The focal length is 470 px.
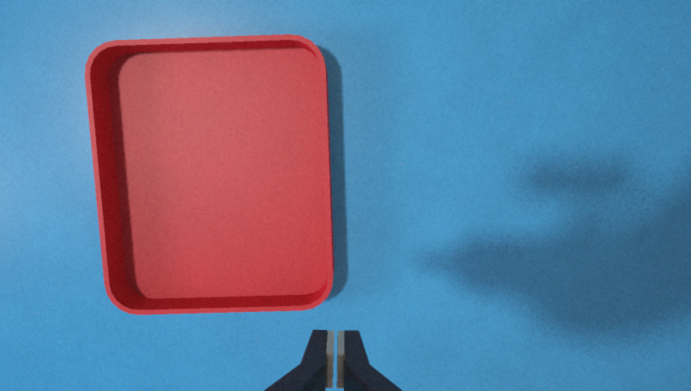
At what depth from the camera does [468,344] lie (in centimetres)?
37.4

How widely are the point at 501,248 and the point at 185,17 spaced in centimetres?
29.8

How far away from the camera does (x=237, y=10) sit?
34.5 centimetres

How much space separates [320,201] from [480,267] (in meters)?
0.136

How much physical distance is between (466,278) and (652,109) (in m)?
0.188

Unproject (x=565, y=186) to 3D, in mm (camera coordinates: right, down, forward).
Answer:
(169, -7, 358)

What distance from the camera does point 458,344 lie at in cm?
37.4

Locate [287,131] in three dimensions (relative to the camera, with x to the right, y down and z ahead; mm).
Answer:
(-44, -48, 352)

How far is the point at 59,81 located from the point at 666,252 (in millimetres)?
485

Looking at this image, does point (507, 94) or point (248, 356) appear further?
point (248, 356)

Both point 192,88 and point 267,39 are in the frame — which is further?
point 192,88

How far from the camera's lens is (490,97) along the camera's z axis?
13.82 inches

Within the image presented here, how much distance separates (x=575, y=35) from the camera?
345 millimetres

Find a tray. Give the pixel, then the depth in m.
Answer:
(212, 173), 0.357 m

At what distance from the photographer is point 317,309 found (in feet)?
1.220

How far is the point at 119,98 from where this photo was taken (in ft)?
1.150

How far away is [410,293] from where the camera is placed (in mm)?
370

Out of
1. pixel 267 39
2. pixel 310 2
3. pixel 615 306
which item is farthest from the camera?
pixel 615 306
